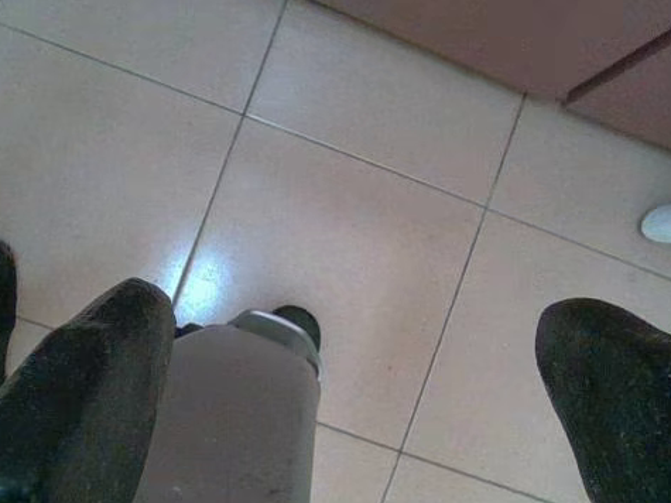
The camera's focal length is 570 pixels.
lens-to-pixel column 626, row 91 distance:
57.8 cm
pixel column 307, row 79 depth:
64.6 cm
pixel column 26, row 325 depth:
60.4 cm
pixel column 26, row 325 / pixel column 307, row 79 distance:
41.3 cm
depth to pixel column 240, row 209:
63.6 cm
lens-to-pixel column 438, row 324 distance:
65.7 cm
